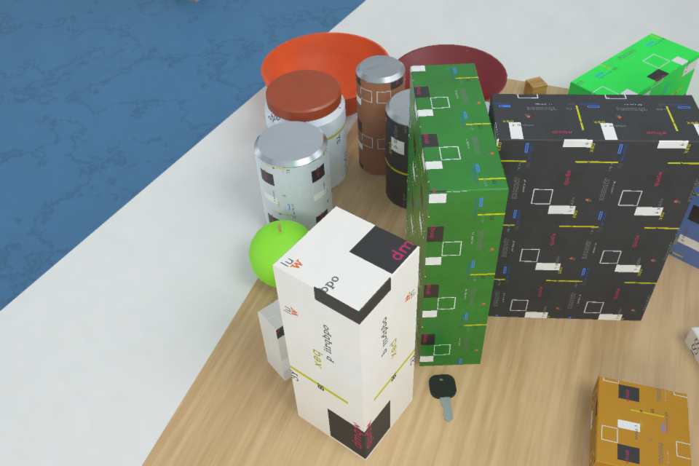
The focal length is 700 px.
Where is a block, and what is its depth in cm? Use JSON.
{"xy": [535, 86], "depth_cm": 90.5}
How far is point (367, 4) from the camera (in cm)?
112.5
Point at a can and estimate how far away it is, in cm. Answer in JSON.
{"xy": [294, 172], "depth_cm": 67.9}
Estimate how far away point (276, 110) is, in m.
0.73
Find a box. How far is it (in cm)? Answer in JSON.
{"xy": [350, 327], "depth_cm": 45.0}
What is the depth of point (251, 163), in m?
0.85
